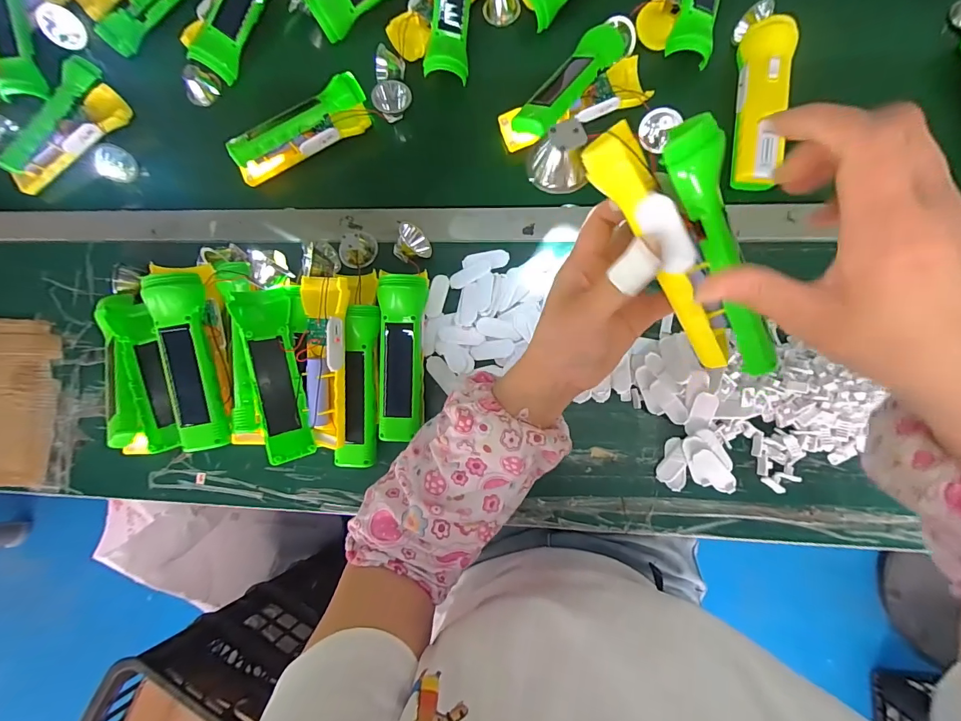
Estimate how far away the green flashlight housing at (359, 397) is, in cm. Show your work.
Endpoints: (365, 305), (354, 468)
Physical size: about 16.3 cm
Size in the image = sqrt((365 - 354)^2 + (468 - 305)^2) = 163 px
Focal length: about 410 px
Distance = focal length * physical size / size in the image = 410 * 16.3 / 163 = 41.0 cm
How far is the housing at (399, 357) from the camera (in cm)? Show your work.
Endpoints: (402, 274), (402, 441)
Physical size: about 16.8 cm
Size in the image = 441 - 274 = 167 px
Distance = focal length * physical size / size in the image = 410 * 16.8 / 167 = 41.2 cm
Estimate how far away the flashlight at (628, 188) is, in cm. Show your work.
Endpoints: (596, 138), (753, 374)
Physical size: about 17.3 cm
Size in the image = sqrt((753 - 596)^2 + (374 - 138)^2) = 283 px
Distance = focal length * physical size / size in the image = 410 * 17.3 / 283 = 25.1 cm
